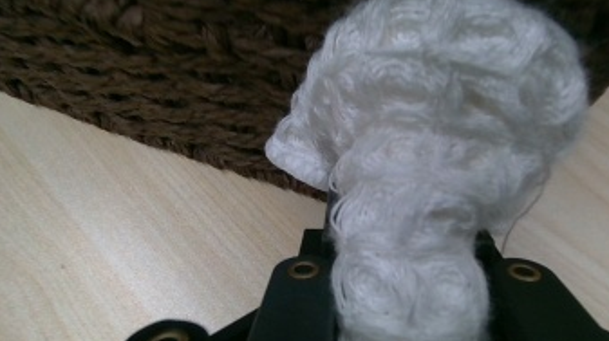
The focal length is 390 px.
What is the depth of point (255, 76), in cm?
8.0
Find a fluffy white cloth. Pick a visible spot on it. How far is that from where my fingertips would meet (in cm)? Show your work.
Where the fingertips would meet: pixel (382, 201), depth ≈ 11.2 cm
Fluffy white cloth: pixel (440, 134), depth ≈ 6.7 cm
Ahead = object depth − fingertip depth = 6.7 − 11.2 = -4.5 cm
Right of the fingertips ≈ 0.6 cm
Down from the fingertips ≈ -1.4 cm
Total distance = √(ahead² + right² + down²) = √((-4.5)² + 0.6² + (-1.4)²) = 4.8 cm
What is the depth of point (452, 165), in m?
0.07
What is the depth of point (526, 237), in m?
0.14
